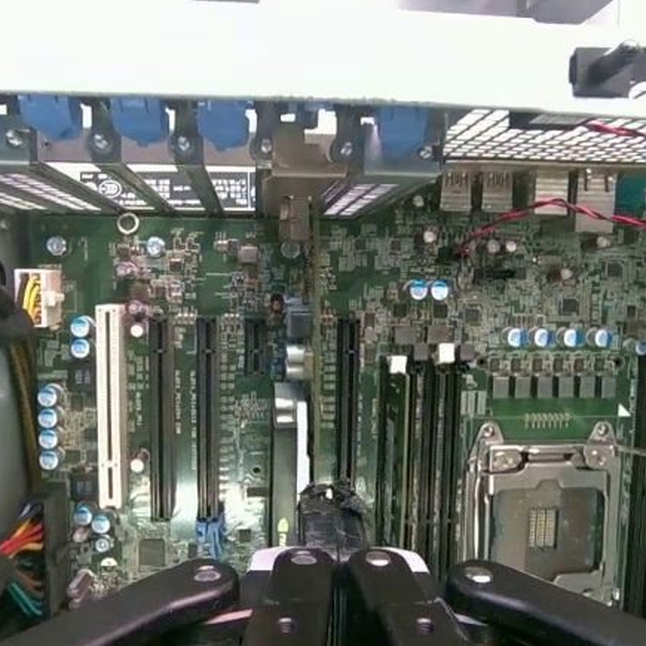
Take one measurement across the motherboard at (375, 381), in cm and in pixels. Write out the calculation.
Physical size ≈ 27.4 cm
Edges: (39, 376), (637, 385)
Size in the image = √((637 - 39)² + (385 - 376)²) = 598 px
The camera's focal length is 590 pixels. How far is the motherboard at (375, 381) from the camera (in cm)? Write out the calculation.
Depth = focal length × physical size / size in the image = 590 × 27.4 / 598 = 27.0 cm
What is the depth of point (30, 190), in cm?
18.7
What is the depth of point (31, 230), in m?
0.25
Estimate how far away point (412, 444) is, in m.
0.27
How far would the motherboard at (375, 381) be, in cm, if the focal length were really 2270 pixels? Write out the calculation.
Depth = focal length × physical size / size in the image = 2270 × 27.4 / 598 = 104.0 cm
